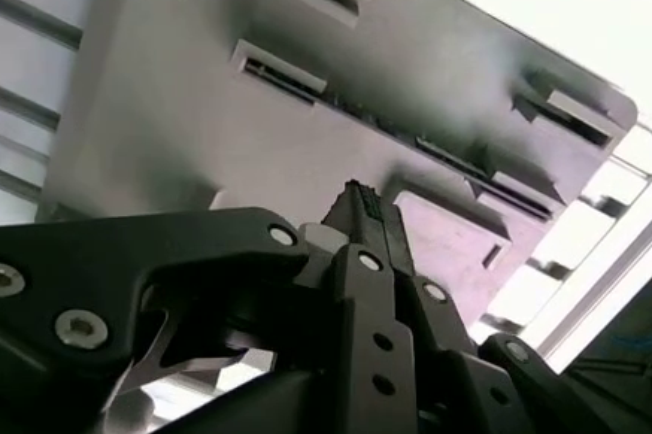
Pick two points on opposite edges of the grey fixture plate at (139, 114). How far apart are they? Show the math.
Actual size ≈ 22.1 cm
Opposite edges: (84, 40), (599, 164)
Apparent size = √((599 − 84)² + (164 − 40)²) = 530 px
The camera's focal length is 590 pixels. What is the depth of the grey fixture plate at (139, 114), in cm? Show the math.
Depth = focal length × actual size / apparent size = 590 × 22.1 / 530 = 24.6 cm
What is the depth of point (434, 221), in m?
0.259
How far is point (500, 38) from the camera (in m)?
0.228
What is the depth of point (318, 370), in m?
0.094
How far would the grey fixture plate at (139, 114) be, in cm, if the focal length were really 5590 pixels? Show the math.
Depth = focal length × actual size / apparent size = 5590 × 22.1 / 530 = 233.1 cm
